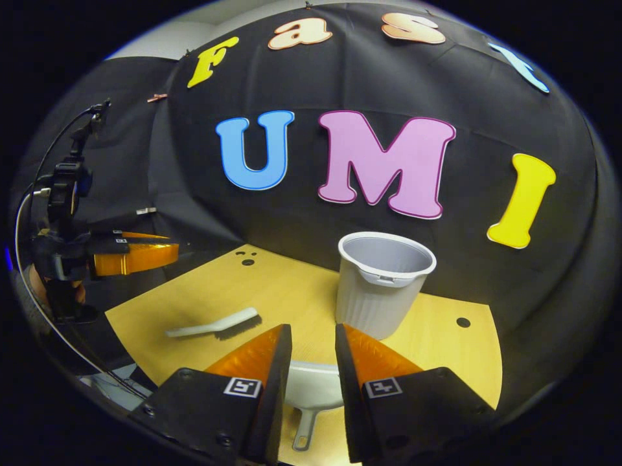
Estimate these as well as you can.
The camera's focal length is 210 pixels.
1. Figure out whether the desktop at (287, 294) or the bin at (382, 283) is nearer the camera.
The bin.
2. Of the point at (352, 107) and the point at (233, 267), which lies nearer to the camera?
It's the point at (352, 107).
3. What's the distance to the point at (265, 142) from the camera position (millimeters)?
Around 577 millimeters.
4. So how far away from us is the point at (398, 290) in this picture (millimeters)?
361 millimeters from the camera.
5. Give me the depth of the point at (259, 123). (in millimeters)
547 millimeters, roughly.
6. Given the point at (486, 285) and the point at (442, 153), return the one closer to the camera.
It's the point at (442, 153).
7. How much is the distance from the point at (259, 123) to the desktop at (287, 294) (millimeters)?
It's about 631 millimeters.
